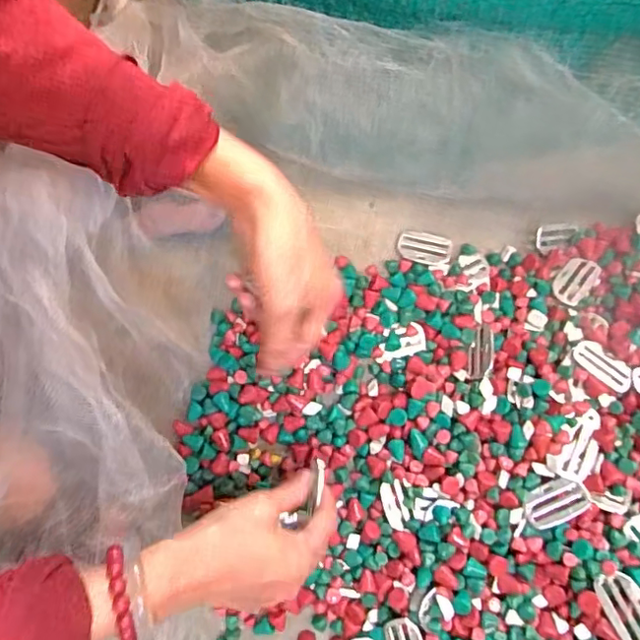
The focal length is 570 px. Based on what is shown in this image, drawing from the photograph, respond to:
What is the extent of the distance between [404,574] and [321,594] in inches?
2.63

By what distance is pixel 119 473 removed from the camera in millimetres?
371

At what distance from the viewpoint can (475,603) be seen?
415 mm

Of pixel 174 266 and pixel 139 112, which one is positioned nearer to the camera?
pixel 139 112

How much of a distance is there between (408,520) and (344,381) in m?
0.12

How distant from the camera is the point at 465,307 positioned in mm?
473

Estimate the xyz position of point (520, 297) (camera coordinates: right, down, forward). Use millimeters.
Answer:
(166, -18, 475)

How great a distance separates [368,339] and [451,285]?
0.09 meters

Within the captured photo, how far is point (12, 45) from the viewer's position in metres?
0.27

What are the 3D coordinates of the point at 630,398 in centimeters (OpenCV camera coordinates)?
(23.4, 5.9, 43.1)

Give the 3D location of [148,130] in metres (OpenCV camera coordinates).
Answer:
(-0.092, -0.101, 0.302)

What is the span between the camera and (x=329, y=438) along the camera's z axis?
462mm

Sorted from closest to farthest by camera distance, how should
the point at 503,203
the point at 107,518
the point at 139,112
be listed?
the point at 139,112
the point at 107,518
the point at 503,203

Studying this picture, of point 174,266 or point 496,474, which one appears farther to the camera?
point 174,266

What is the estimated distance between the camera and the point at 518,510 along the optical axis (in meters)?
0.42

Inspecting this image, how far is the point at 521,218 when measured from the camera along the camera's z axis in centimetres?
50.7

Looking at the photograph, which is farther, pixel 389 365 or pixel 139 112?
pixel 389 365

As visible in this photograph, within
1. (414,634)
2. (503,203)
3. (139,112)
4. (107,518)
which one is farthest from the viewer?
(503,203)

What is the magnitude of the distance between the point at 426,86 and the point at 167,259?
247 mm

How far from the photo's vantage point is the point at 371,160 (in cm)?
43.5

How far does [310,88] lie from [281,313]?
0.530 feet

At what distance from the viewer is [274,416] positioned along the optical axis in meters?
0.48

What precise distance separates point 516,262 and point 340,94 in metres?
0.21
